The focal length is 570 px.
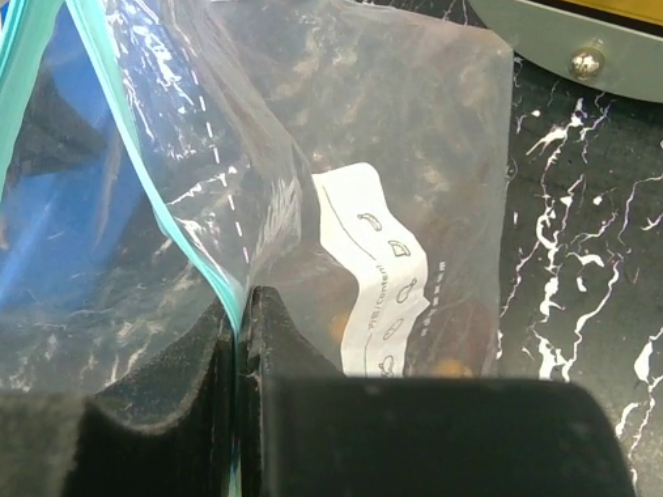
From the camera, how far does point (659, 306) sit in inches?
16.16

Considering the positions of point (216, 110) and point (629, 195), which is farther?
point (629, 195)

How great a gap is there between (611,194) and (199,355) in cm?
42.3

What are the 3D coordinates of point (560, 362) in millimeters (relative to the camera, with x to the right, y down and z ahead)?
(158, 80, 415)

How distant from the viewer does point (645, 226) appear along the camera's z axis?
43.0 cm

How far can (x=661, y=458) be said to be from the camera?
38.1cm

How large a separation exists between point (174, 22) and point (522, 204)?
1.268 ft

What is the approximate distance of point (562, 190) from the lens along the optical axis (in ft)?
1.495

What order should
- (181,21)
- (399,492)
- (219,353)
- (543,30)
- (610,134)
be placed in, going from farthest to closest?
(610,134)
(543,30)
(181,21)
(219,353)
(399,492)

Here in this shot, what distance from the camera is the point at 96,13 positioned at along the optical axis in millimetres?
109

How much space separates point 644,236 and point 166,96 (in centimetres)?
40.4

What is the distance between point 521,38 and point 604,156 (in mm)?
111

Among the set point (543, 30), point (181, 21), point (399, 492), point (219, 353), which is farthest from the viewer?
point (543, 30)

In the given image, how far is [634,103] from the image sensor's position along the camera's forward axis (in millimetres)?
463

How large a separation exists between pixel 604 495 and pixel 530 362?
41.4 cm

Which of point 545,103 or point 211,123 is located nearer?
point 211,123

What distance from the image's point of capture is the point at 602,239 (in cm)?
43.6

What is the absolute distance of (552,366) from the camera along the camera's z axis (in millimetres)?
416

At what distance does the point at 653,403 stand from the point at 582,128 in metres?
0.210

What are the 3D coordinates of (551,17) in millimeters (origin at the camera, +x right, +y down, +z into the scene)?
(153, -163, 410)

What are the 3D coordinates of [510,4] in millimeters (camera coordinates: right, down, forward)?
(130, -179, 422)

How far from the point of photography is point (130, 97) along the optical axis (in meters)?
0.111

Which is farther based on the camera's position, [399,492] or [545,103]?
[545,103]
